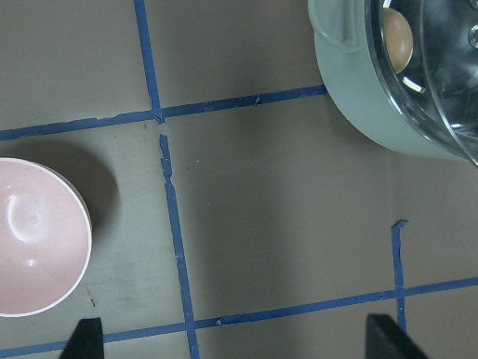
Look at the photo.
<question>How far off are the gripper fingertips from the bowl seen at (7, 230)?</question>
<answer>about 13.9 in</answer>
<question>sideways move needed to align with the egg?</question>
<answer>right by 6.2 in</answer>
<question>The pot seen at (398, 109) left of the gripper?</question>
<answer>no</answer>
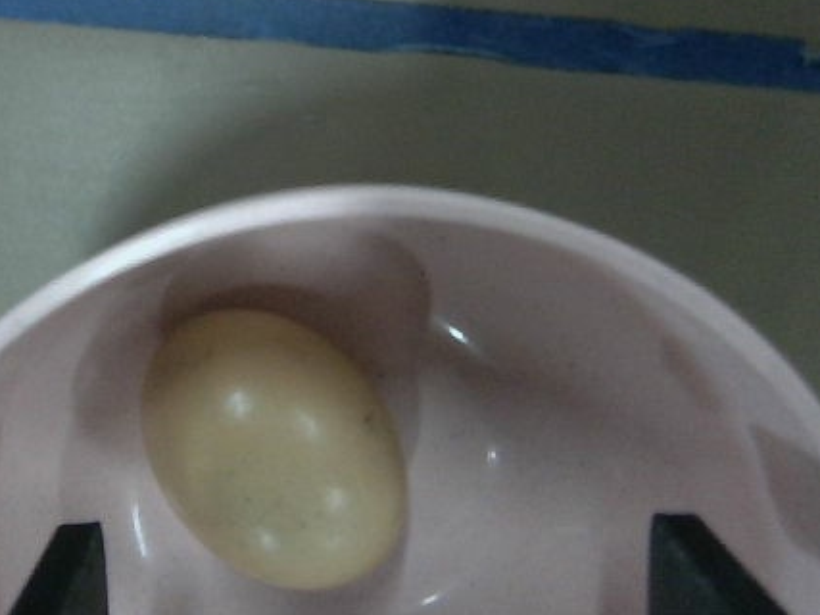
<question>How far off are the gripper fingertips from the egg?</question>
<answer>about 1.1 in</answer>
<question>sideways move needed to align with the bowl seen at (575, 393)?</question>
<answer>right by 1.6 in</answer>
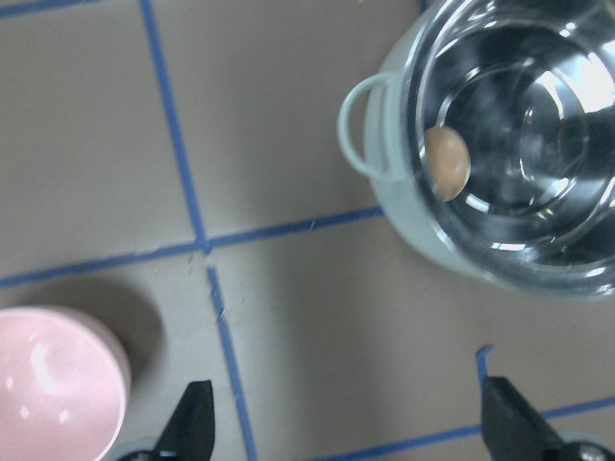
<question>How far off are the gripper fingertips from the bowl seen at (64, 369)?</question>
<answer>about 14.3 in</answer>
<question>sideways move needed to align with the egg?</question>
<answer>right by 4.1 in</answer>
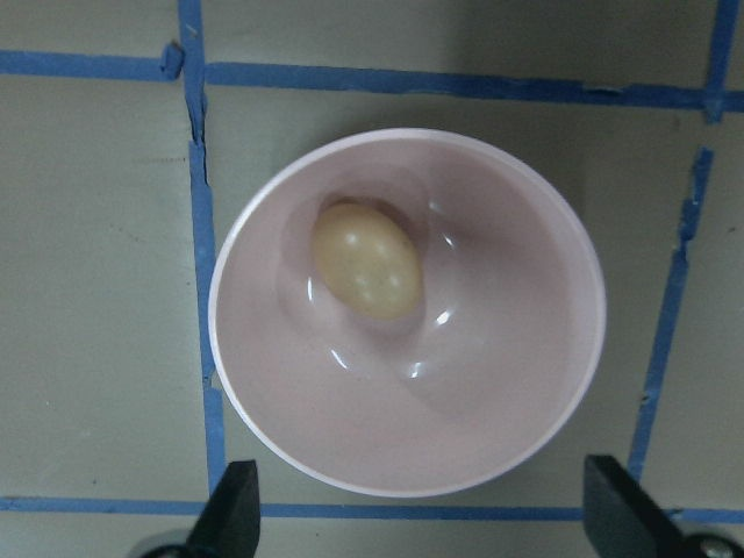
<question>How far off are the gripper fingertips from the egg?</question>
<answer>about 3.7 in</answer>
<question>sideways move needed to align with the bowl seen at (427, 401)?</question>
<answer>right by 0.5 in</answer>
